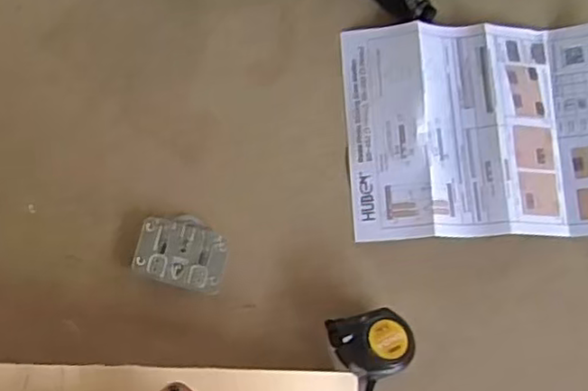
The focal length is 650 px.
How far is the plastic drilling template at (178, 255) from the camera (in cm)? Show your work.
Endpoints: (137, 240), (225, 263)
Physical size ≈ 8.3 cm
Size in the image = sqrt((225 - 137)^2 + (263 - 240)^2) = 91 px
Distance from the camera = focal length * physical size / size in the image = 650 * 8.3 / 91 = 59.3 cm
